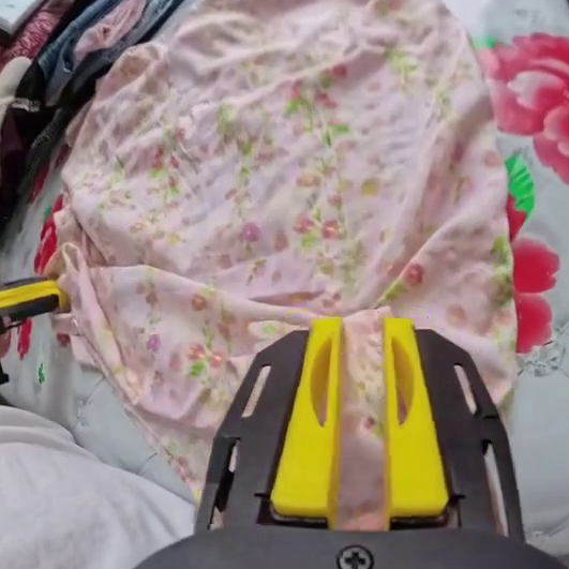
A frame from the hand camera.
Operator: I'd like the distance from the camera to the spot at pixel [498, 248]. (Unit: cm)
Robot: 15.1 cm.
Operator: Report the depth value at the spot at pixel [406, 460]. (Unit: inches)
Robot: 2.3 in.
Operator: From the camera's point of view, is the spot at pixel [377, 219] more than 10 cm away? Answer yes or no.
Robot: Yes.
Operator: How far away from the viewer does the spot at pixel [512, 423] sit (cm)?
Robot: 12.7 cm.
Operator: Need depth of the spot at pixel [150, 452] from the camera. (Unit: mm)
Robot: 259 mm.
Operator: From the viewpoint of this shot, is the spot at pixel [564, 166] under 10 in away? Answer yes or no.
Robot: Yes.
